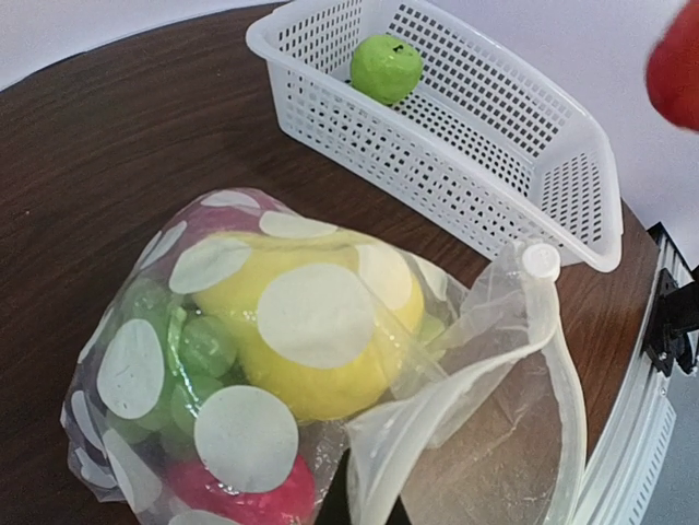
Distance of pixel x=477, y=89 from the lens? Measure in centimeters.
39.9 centimetres, roughly.
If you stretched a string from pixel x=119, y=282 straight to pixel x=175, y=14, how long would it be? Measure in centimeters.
Approximately 41.1 centimetres.
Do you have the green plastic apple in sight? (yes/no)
Yes.
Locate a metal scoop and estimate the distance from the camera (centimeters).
The camera can't see the metal scoop from here.
